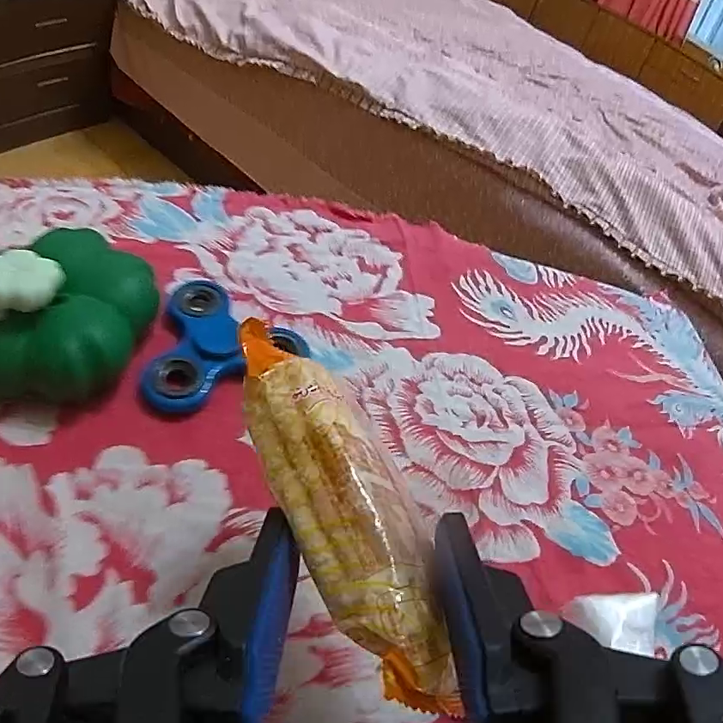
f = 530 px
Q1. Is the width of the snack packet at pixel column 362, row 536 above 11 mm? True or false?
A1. True.

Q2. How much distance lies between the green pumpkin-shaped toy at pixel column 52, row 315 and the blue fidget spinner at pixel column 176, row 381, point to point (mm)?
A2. 57 mm.

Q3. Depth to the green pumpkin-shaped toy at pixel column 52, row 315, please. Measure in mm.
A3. 173 mm.

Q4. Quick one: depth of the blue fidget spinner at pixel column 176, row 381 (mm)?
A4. 202 mm.

